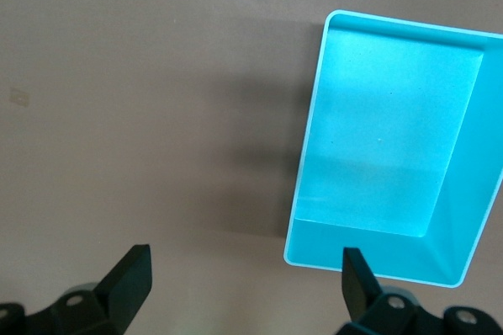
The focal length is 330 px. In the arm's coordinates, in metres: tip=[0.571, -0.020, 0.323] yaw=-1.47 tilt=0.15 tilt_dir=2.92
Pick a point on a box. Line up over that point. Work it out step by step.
Box: at (395, 162)
Where the gripper would land: (272, 120)
Error right in the picture ≈ 0.183 m
Error up in the picture ≈ -0.062 m
Picture right, in the arm's axes = (cos(yaw), sin(yaw)) = (cos(-1.47), sin(-1.47)) = (0.101, -0.995)
Picture up, in the arm's axes = (-sin(yaw), cos(yaw)) = (0.995, 0.101)
Move = error right × picture right + error up × picture up = 0.183 × (0.101, -0.995) + (-0.062) × (0.995, 0.101) = (-0.043, -0.188) m
New position = tip + move = (0.571, -0.020) + (-0.043, -0.188) = (0.528, -0.208) m
Distance to move = √((-0.043)² + (-0.188)²) = 0.193 m
Lined up to begin with (within 0.02 m)? 0.193 ≥ 0.02, so no
